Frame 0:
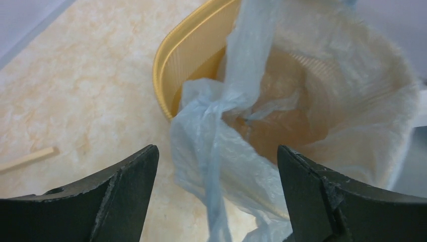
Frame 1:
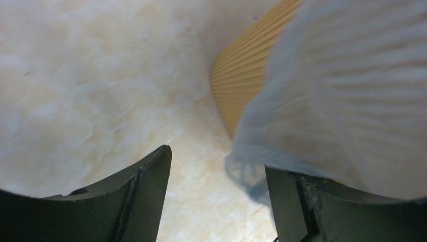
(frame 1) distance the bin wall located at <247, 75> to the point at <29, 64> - 23.1cm
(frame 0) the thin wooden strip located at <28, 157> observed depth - 40.5cm
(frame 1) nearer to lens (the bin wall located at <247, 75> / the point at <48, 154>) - the bin wall located at <247, 75>
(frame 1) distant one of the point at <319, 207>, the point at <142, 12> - the point at <142, 12>
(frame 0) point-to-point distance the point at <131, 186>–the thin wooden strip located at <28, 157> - 43.8cm
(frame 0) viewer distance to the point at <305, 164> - 10.8cm
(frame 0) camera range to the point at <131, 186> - 10.4cm
